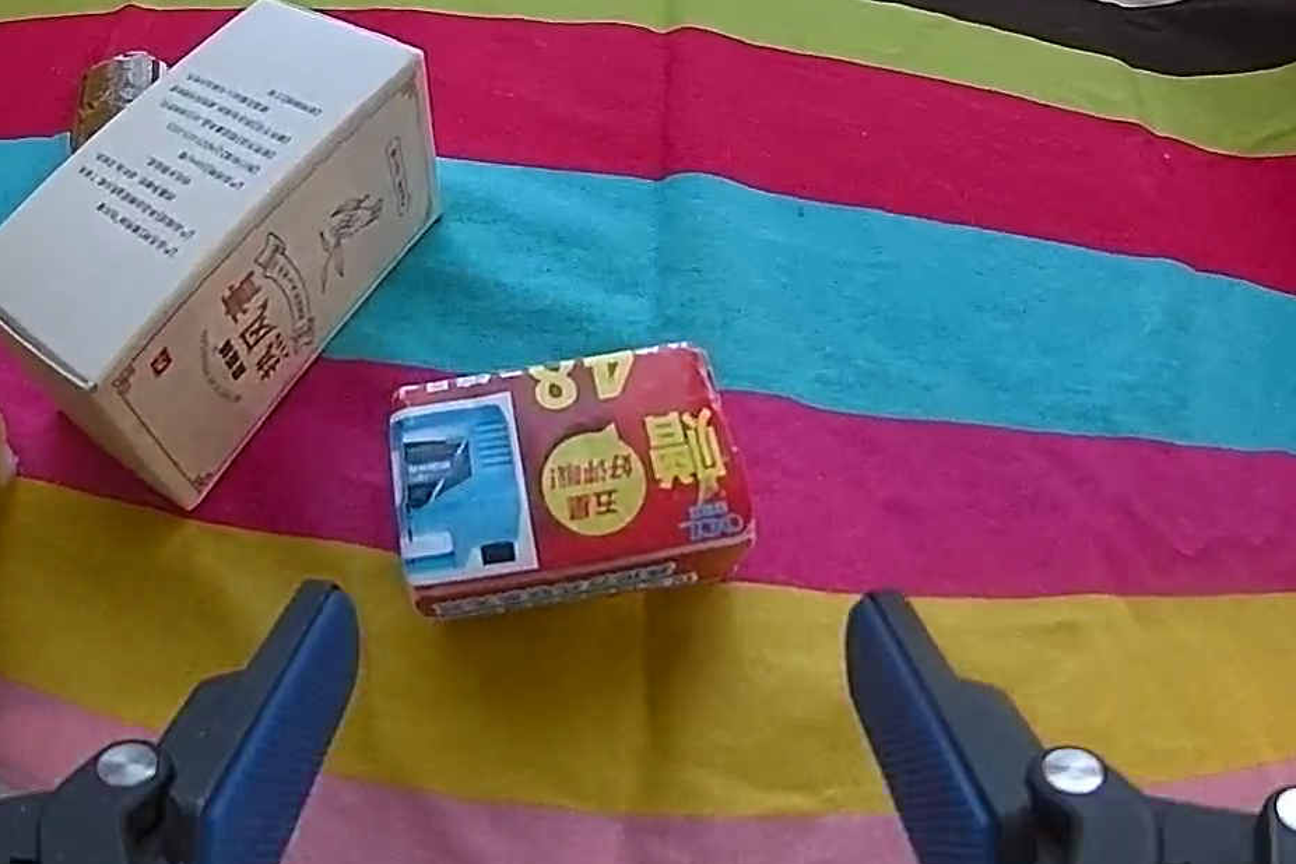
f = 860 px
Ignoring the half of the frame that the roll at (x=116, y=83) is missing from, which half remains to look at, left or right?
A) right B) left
B
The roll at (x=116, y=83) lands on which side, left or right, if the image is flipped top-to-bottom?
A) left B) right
A
